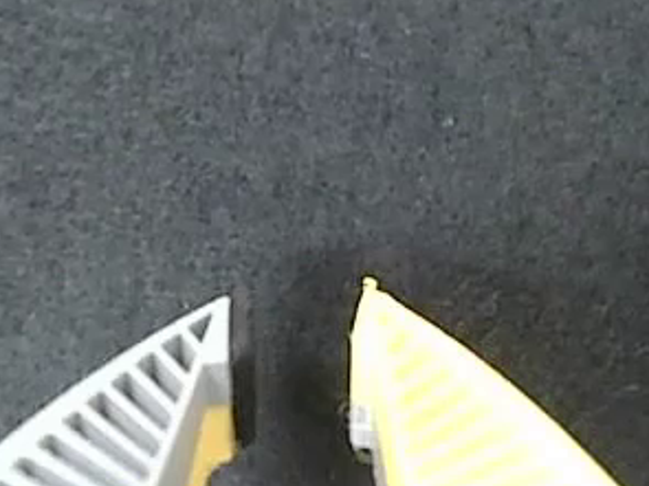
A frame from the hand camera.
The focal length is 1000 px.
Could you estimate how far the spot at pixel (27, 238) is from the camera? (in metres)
0.161m

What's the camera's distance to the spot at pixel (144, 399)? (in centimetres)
11.3cm

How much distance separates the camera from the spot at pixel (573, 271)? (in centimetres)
15.5cm

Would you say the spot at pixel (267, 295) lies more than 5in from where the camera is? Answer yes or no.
yes

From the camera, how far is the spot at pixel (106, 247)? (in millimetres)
160mm

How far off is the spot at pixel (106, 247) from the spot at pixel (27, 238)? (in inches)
0.5in

